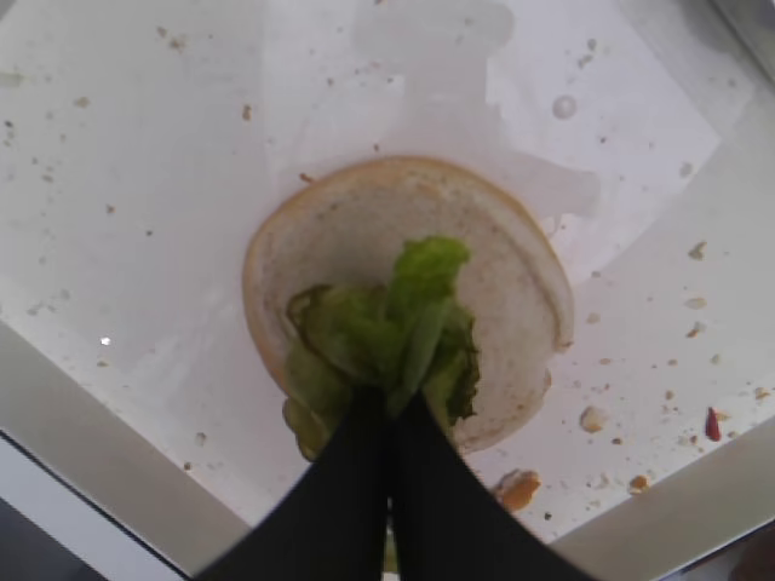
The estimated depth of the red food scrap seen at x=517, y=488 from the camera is 0.200 m.
